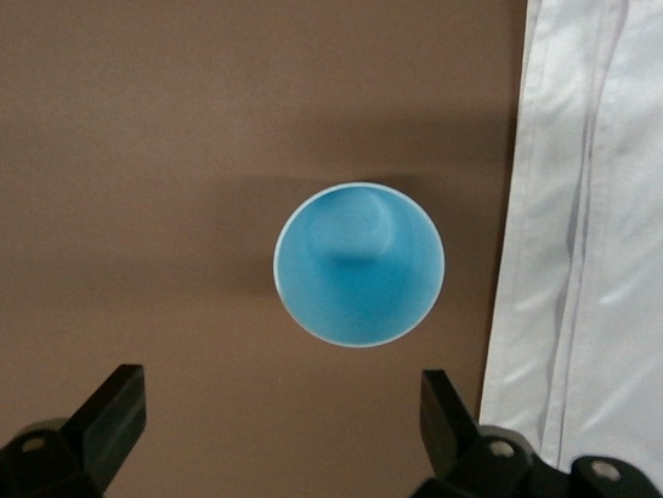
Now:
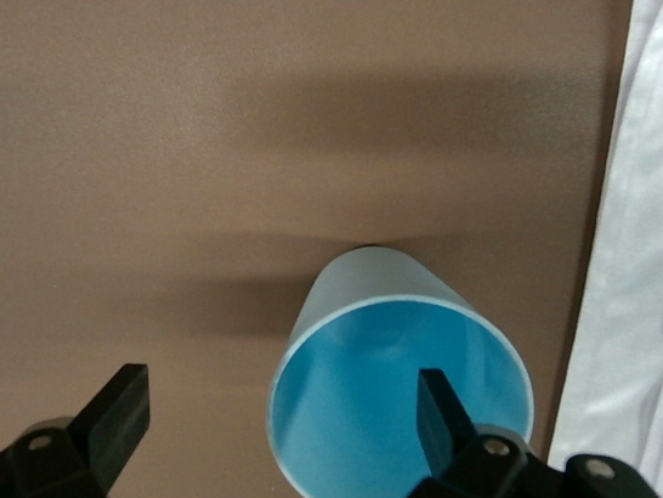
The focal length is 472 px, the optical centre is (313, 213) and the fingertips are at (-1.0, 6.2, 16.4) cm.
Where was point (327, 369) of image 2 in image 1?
[317, 274]
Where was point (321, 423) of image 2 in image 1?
[318, 301]
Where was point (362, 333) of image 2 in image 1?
[343, 252]
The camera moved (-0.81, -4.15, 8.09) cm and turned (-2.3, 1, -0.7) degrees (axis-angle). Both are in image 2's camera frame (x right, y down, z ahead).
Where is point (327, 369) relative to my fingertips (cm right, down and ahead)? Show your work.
Match in image 1: (317, 274)
Lens distortion: small
Without the rotation = (317, 274) rotated by (2.3, -1, 0.7) degrees = (308, 255)
Shift in y = 255 - 369 = -114 px
Pixels from centre = 255 - 213 = 42 px
Depth = (focal length · move down - pixels from centre · move ahead) / shift = (472 · (-4.15) - 42 · 8.09) / (-114) = (-1958.8 - 339.78) / (-114) = -2298.58 / (-114) = 20.2 cm
Right of the camera = (x - centre x) · depth / focal length = (327 - 313) · 20.2 / 472 = 0.6 cm
Down from the camera = (y - centre y) · depth / focal length = (369 - 213) · 20.2 / 472 = 6.7 cm
From the fingertips = (right, down, depth) - fingertips = (0.6, 6.7, 20.2) - (-1.0, 6.2, 16.4) = (1.6, 0.5, 3.8) cm
Between the fingers? no
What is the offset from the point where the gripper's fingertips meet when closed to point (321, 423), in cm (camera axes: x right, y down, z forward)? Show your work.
Match in image 1: (318, 301)
Lens distortion: small
Without the rotation = (318, 301) rotated by (2.3, -1, 0.7) degrees = (309, 282)
Shift in y = 282 - 423 = -141 px
Pixels from centre = 282 - 213 = 69 px
Depth = (focal length · move down - pixels from centre · move ahead) / shift = (472 · (-4.15) - 69 · 8.09) / (-141) = (-1958.8 - 558.21) / (-141) = -2517.01 / (-141) = 17.9 cm
Right of the camera = (x - centre x) · depth / focal length = (321 - 313) · 17.9 / 472 = 0.3 cm
Down from the camera = (y - centre y) · depth / focal length = (423 - 213) · 17.9 / 472 = 8.0 cm
From the fingertips = (right, down, depth) - fingertips = (0.3, 8.0, 17.9) - (-1.0, 6.2, 16.4) = (1.3, 1.8, 1.5) cm
Between the fingers? no
